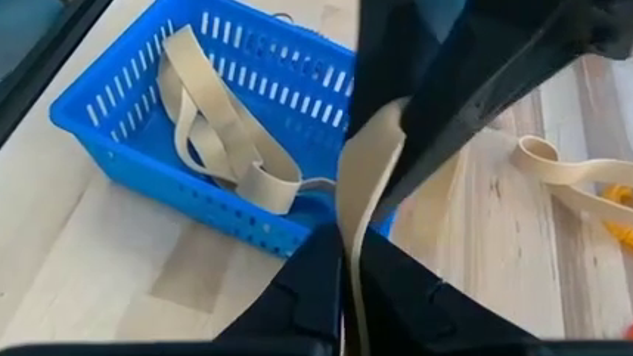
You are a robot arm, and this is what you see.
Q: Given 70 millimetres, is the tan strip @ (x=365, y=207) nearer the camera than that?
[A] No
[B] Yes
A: A
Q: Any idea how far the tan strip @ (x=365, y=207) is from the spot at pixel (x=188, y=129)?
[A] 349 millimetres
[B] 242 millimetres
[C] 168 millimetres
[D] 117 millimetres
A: C
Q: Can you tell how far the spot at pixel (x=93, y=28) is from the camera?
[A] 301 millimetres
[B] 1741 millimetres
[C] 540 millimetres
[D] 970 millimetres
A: A
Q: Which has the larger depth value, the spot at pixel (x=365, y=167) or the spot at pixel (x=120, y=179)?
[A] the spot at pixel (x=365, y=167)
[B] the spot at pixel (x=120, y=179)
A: B
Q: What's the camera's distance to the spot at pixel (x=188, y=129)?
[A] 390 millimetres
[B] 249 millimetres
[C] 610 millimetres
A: B
